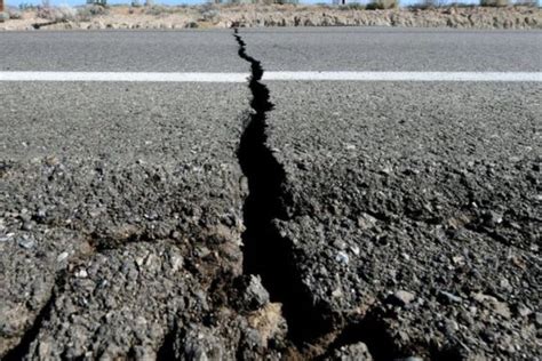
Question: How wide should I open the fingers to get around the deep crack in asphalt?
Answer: 2.1 in

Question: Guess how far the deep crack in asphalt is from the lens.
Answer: 40.2 in

